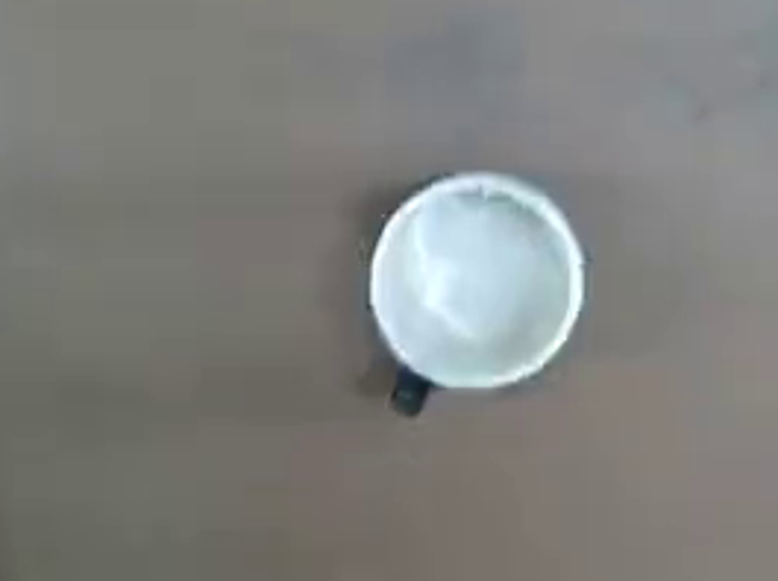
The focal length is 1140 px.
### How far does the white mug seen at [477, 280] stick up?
about 72 mm

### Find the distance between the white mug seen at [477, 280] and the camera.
about 564 mm

